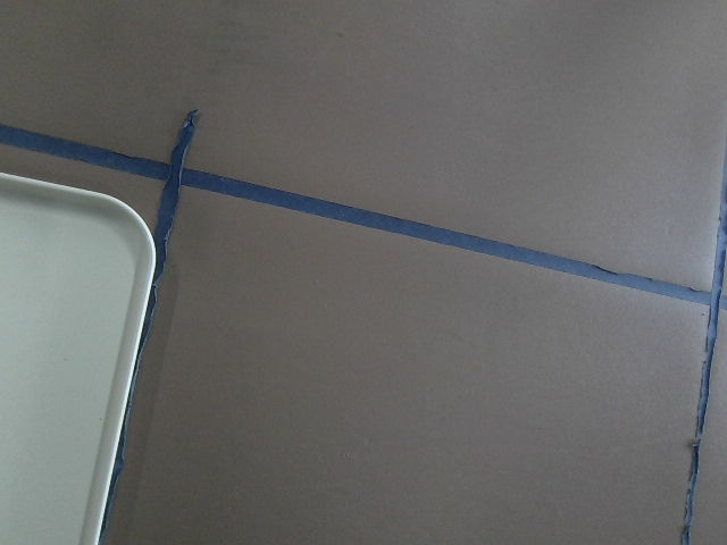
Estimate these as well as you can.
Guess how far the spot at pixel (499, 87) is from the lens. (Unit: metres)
0.361 metres
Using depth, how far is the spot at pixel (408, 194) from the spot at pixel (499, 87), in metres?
0.102 metres
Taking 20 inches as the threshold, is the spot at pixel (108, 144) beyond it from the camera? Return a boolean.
False
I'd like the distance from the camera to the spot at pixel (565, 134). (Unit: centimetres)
37.4 centimetres
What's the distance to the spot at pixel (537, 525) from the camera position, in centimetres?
35.5 centimetres
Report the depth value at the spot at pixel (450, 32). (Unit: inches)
13.9 inches
